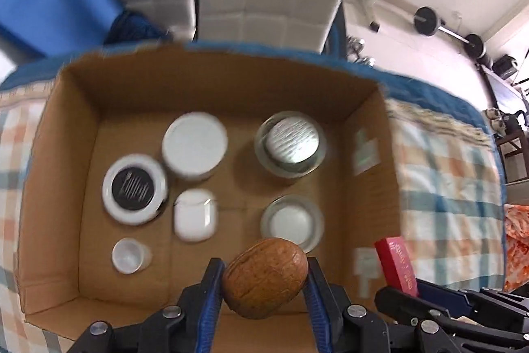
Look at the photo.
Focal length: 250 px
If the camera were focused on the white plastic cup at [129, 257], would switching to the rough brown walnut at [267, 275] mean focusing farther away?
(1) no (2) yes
(1)

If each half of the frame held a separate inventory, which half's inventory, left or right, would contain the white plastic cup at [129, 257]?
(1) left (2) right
(1)

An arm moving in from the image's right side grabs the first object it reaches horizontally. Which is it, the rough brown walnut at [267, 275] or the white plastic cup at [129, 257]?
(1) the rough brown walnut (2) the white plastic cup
(1)

